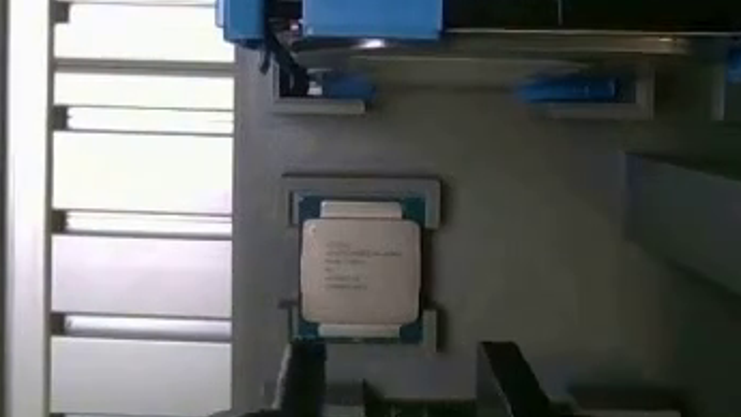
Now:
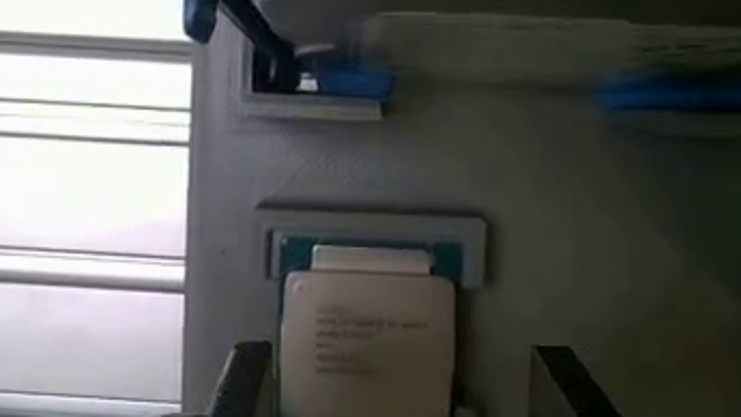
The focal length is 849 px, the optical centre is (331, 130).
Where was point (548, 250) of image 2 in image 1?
[486, 201]
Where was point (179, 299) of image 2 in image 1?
[228, 245]
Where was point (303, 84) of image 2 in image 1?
[312, 90]
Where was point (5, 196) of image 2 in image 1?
[102, 175]
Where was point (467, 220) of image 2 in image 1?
[427, 181]
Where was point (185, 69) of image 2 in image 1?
[230, 82]
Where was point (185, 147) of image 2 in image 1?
[231, 136]
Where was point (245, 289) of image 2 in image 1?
[275, 234]
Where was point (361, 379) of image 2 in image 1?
[357, 292]
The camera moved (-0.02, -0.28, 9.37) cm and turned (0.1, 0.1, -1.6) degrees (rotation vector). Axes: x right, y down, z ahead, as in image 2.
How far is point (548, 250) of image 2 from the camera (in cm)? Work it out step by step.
Match in image 1: (486, 201)
Lens distortion: small
With the camera's turn undone = (486, 201) rotated by (-0.1, -0.1, 1.6) degrees = (482, 207)
Disparity in x = 482 - 548 = -66 px
Pixels from centre = 482 - 331 = 151 px
Depth = (focal length · move right - pixels from centre · move ahead) / disparity = (849 · (-0.02) - 151 · 9.37) / (-66) = (-16.98 - 1414.87) / (-66) = -1431.85 / (-66) = 21.7 cm
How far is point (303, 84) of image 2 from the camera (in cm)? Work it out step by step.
Match in image 1: (312, 90)
Lens distortion: small
With the camera's turn undone = (312, 90) rotated by (-0.1, -0.1, 1.6) degrees = (312, 91)
Disparity in x = 312 - 303 = 9 px, too small to triangulate
Estimated depth ≈ 21.3 cm
